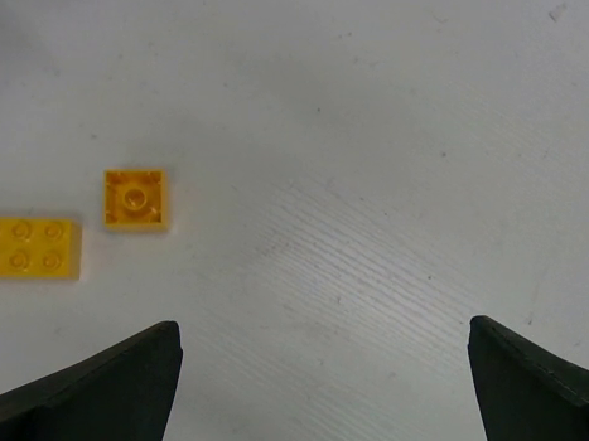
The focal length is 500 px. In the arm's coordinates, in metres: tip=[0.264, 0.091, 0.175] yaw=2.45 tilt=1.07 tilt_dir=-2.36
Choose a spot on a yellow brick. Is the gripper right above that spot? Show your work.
Yellow brick: at (13, 248)
Going straight down, the gripper lands at: (288, 344)
Error right in the picture ≈ -0.149 m
Error up in the picture ≈ 0.050 m
Picture right, in the arm's axes = (cos(yaw), sin(yaw)) = (cos(2.45), sin(2.45)) = (-0.770, 0.638)
Picture up, in the arm's axes = (-sin(yaw), cos(yaw)) = (-0.638, -0.770)
Move = error right * picture right + error up * picture up = -0.149 * (-0.770, 0.638) + 0.050 * (-0.638, -0.770) = (0.083, -0.134) m
New position = tip + move = (0.264, 0.091) + (0.083, -0.134) = (0.347, -0.043) m
Distance to move = sqrt(0.083^2 + (-0.134)^2) = 0.158 m
Lined up (within 0.02 m)? 0.158 >= 0.02, so no
